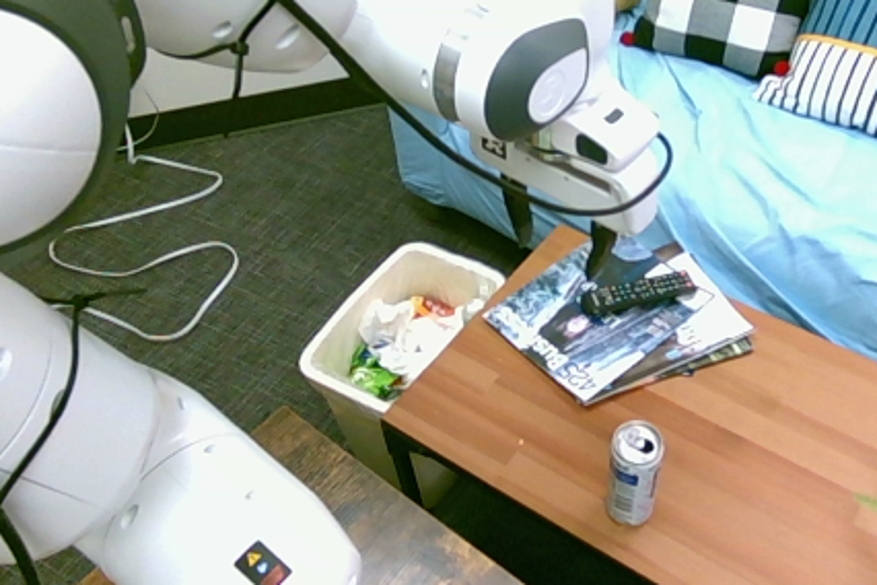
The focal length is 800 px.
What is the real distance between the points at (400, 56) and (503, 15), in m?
0.083
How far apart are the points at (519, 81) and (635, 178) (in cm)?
16.9
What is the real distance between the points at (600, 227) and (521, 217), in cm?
10.5
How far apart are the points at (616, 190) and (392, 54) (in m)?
0.226
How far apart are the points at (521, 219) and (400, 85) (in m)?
0.261
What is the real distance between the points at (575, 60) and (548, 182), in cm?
18.9
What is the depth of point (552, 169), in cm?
74.1
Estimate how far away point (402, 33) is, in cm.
58.0
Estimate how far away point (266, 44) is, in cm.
35.8
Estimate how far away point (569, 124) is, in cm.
66.4
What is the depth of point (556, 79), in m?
0.572
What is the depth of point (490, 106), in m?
0.559
